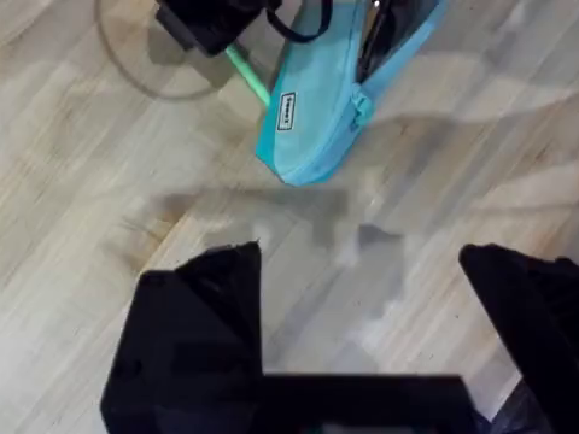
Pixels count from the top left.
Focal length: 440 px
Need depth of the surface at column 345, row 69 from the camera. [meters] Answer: 0.338 meters, roughly.
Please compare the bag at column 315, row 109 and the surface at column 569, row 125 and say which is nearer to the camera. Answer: Closer: the bag at column 315, row 109
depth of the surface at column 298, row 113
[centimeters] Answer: Estimated at 37.4 centimeters.
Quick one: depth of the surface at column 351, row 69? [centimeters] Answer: Roughly 33.7 centimeters.
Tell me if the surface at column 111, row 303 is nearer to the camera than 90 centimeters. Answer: yes
